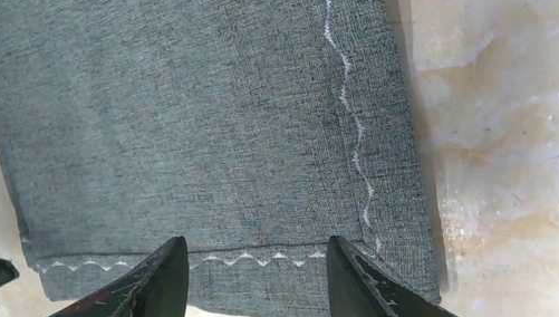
| depth reading for the spot at pixel (12, 54) | 28 cm |
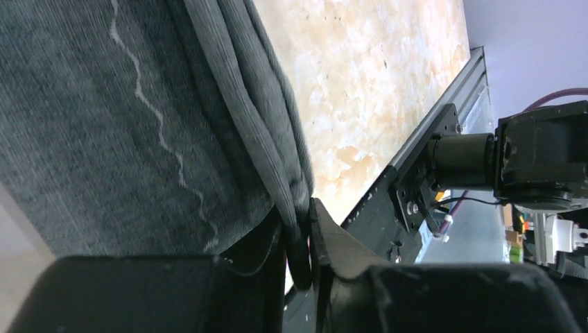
| depth reading for the spot at pixel (553, 64) | 48 cm |
